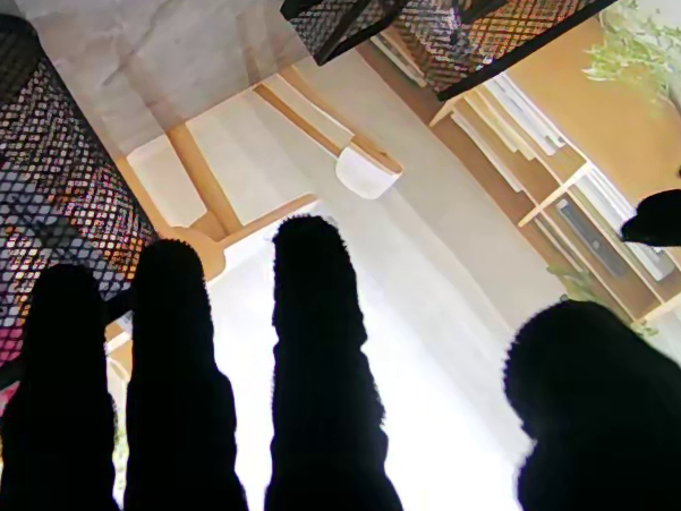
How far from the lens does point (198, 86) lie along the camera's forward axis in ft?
1.323

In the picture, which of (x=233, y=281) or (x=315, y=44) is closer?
(x=315, y=44)

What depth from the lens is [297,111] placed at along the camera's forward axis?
20.88 inches

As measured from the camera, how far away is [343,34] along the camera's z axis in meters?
0.330

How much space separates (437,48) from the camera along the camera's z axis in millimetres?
344

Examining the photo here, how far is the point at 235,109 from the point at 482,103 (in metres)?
0.227

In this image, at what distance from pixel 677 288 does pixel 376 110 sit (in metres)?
0.291

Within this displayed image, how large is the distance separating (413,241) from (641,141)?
10.82 inches

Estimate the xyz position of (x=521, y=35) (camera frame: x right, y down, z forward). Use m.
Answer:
(0.088, -0.111, 0.332)

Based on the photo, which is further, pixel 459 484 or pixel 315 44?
pixel 459 484

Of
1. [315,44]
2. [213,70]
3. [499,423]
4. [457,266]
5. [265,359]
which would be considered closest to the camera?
[315,44]

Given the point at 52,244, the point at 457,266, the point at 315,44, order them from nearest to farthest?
the point at 52,244, the point at 315,44, the point at 457,266

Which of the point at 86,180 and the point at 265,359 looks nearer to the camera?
the point at 86,180

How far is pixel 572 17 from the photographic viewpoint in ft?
1.111

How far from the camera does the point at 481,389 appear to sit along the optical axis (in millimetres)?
497

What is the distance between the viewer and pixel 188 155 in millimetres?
481

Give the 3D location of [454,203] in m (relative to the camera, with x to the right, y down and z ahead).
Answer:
(0.090, -0.044, 0.546)

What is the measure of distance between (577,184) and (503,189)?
0.073 metres

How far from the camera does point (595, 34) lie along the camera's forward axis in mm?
689

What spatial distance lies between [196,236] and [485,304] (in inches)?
9.10

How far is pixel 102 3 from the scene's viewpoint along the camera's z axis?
0.204 m

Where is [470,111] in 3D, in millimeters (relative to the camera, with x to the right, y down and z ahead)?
(111, -129, 585)

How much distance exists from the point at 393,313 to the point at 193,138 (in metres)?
0.208
